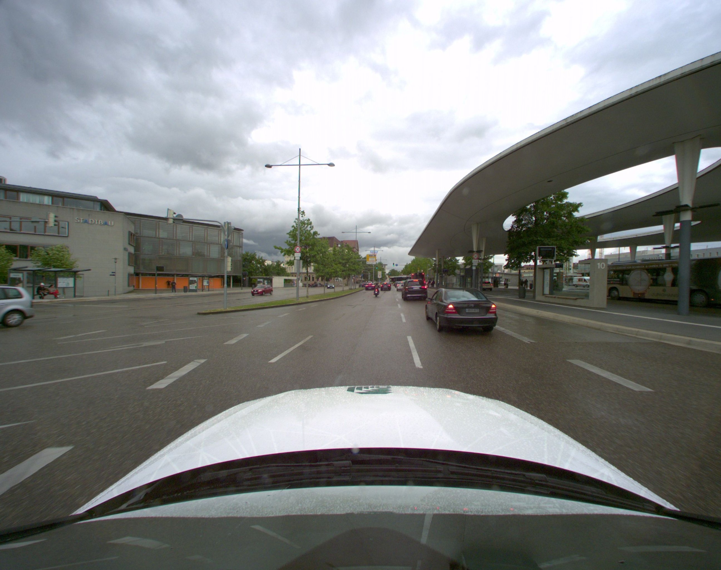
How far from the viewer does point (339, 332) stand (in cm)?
886

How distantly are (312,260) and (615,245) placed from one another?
4454 centimetres

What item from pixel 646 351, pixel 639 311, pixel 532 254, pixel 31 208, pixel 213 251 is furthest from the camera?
pixel 213 251

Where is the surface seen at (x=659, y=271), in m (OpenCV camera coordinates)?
(19.50, -0.78, 17.91)

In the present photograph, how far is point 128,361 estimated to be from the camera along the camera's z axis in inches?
216

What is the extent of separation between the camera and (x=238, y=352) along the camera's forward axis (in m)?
6.31

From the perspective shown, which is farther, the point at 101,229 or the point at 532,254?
the point at 101,229

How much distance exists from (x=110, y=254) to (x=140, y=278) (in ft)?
51.1

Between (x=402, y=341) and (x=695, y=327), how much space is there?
28.8ft

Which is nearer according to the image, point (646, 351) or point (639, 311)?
point (646, 351)

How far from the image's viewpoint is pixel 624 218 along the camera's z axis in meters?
24.6

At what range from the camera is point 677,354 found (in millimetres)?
5628

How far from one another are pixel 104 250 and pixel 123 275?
3.95 meters

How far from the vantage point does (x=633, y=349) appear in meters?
5.99

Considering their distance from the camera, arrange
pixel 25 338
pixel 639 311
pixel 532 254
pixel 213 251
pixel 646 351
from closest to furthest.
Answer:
pixel 646 351
pixel 25 338
pixel 639 311
pixel 532 254
pixel 213 251

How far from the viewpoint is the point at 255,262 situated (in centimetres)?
7617

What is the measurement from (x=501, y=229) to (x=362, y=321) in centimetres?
2796

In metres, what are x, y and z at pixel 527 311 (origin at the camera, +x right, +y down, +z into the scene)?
(7.92, 1.33, 13.19)

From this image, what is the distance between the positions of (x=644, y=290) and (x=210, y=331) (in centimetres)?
2692

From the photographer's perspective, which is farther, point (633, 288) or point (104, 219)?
point (104, 219)

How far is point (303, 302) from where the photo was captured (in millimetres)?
21947

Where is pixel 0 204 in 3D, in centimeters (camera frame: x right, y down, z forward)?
(-4323, -924, 3190)

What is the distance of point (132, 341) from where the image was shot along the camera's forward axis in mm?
7669
